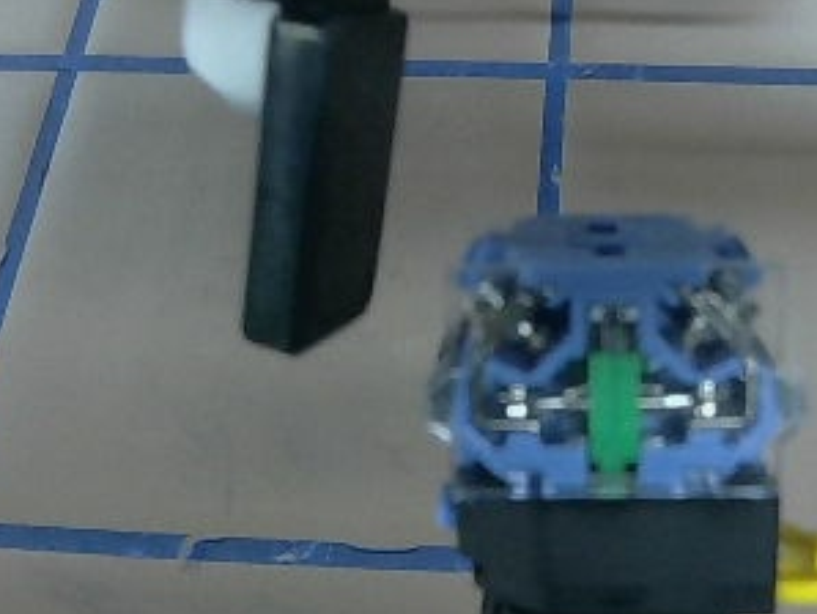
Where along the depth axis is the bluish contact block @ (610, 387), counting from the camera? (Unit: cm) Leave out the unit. 12.4
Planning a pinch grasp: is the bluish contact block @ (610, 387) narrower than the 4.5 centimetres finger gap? yes
